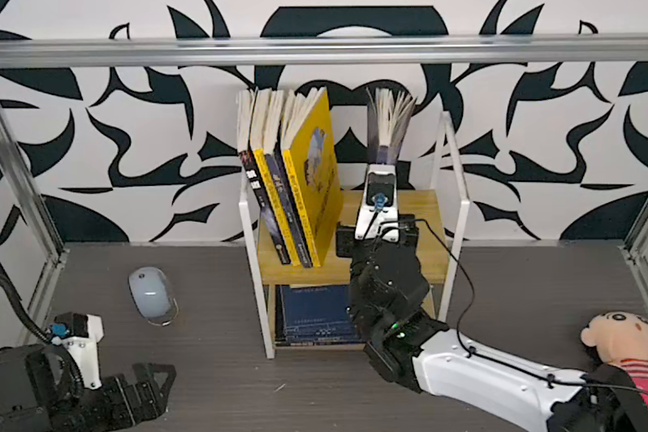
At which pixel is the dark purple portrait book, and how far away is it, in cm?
(274, 157), 77.4 cm
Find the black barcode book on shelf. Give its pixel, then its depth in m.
(251, 162), 0.782 m
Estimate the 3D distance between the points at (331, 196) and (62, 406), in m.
0.48
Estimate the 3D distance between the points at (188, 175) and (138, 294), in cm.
25.8
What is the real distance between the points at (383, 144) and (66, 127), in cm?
62.5
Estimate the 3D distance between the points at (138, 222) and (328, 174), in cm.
49.8
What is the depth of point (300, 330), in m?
1.00
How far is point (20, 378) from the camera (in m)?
0.60
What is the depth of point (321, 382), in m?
1.03
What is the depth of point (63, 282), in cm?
122.6
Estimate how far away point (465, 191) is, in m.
0.81
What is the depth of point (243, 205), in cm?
79.0
